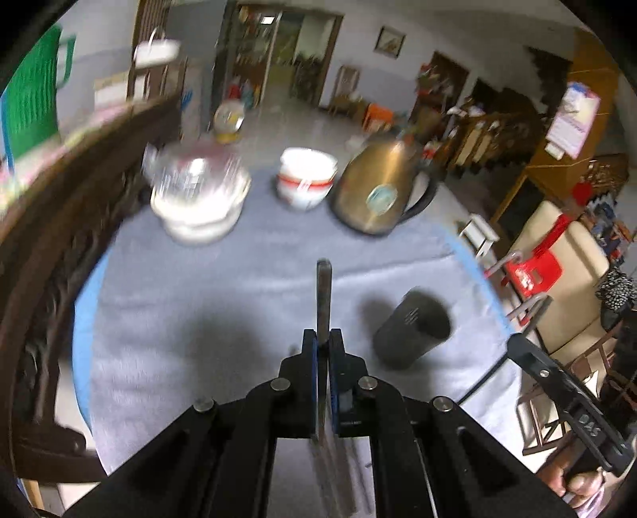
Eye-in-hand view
If you measured from the camera, how much farther would pixel (321,115) be than pixel (132,143)? Tell me briefly.
Pixel (321,115) sits 10.6 feet further back.
Is it more than 24 feet from the camera to pixel (382,91)? Write 1 for yes and 0 for no.
0
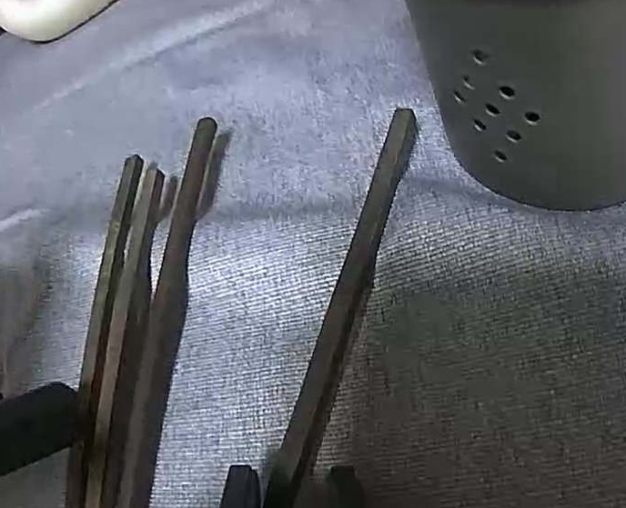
Is it more than 0.5 feet from the camera to pixel (98,7)? Write 1 for yes and 0 for no.
1
